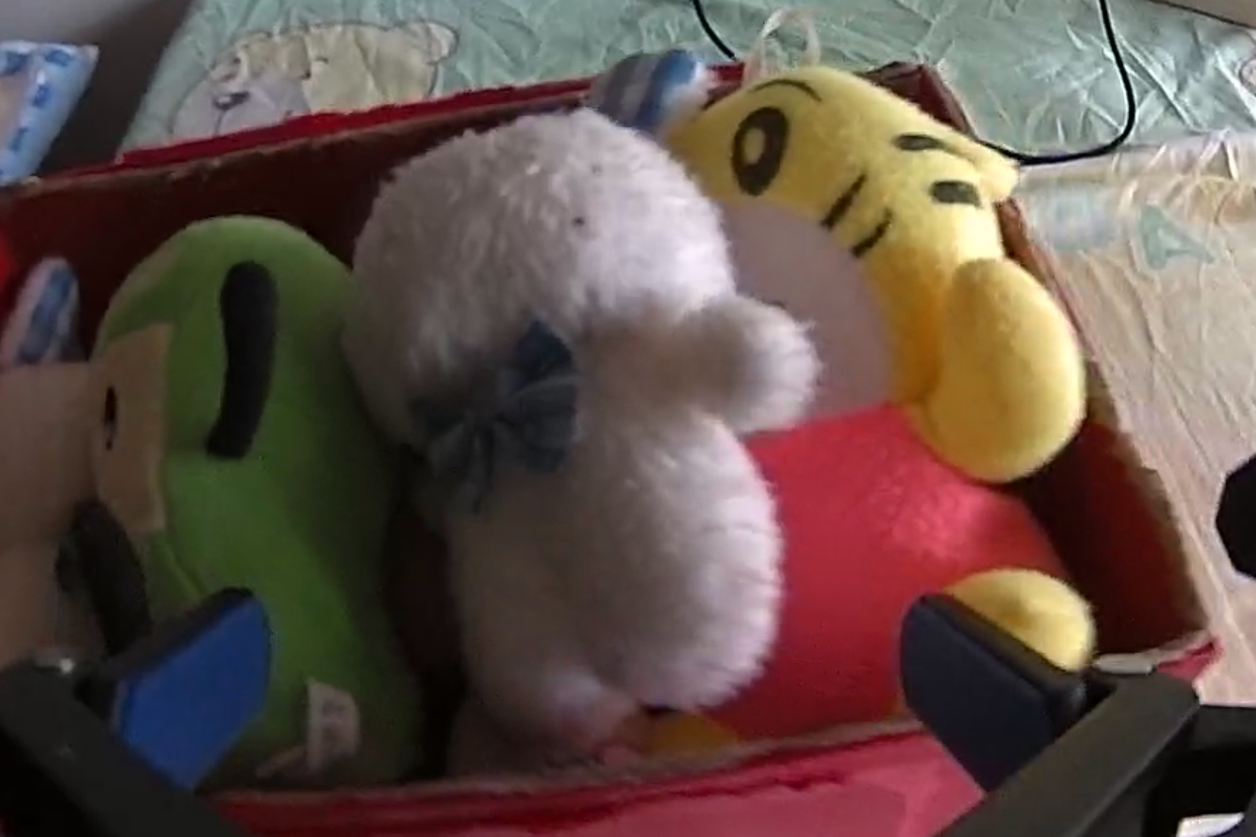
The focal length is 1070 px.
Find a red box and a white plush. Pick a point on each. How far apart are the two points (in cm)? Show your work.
Red box: pixel (813, 810), depth ≈ 18.7 cm
White plush: pixel (615, 584), depth ≈ 16.3 cm
Difference across the image ≈ 6.4 cm
Depth difference = 18.7 − 16.3 = 2.4 cm
Straight-line distance = √(difference across the image² + depth difference²) = √(6.4² + 2.4²) = 6.8 cm
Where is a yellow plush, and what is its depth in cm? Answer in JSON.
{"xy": [988, 372], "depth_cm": 19.7}
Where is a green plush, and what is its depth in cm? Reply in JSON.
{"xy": [242, 463], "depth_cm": 19.5}
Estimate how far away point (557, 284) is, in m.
0.183
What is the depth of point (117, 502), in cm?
19.7
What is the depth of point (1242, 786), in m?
0.080
